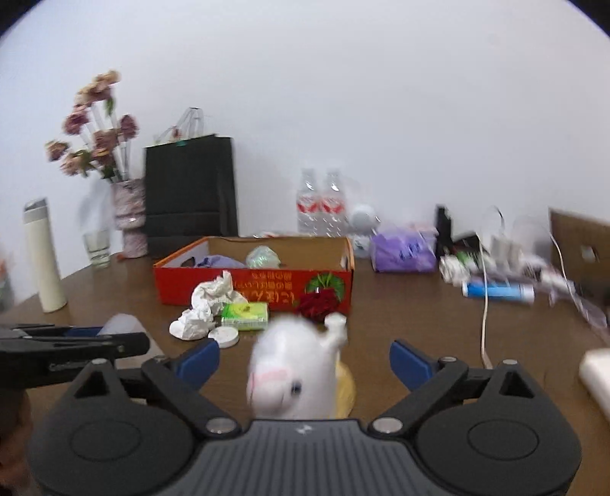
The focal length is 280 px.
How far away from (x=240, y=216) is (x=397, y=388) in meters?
0.664

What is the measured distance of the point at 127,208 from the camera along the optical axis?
693 mm

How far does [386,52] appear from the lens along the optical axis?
0.584m

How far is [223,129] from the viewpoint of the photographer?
2.332 feet

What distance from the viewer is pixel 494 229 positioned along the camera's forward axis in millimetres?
711

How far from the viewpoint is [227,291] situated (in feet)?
1.323

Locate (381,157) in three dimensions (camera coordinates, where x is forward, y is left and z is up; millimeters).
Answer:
(694, -201, 312)

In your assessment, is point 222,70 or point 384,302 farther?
point 222,70

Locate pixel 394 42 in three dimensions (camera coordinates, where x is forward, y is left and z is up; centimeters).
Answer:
(56.8, -24.9, 65.0)

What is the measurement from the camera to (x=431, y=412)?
0.063 metres

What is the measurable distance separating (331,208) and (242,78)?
46.5 cm

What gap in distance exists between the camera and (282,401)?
0.114 metres

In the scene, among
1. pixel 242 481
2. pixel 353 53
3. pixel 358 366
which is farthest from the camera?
pixel 353 53

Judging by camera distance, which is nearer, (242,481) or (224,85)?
(242,481)

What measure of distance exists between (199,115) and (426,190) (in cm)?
68.7

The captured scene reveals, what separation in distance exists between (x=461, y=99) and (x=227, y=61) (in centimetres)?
68.2

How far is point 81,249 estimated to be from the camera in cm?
89.5

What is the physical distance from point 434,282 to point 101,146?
87.7 cm

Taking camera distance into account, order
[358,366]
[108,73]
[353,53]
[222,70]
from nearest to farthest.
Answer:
[358,366], [108,73], [353,53], [222,70]

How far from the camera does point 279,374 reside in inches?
4.63

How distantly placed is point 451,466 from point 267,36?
0.926 metres

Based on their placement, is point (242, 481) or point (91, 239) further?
point (91, 239)

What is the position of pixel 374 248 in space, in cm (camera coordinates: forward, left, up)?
(58.8, -14.6, 5.7)
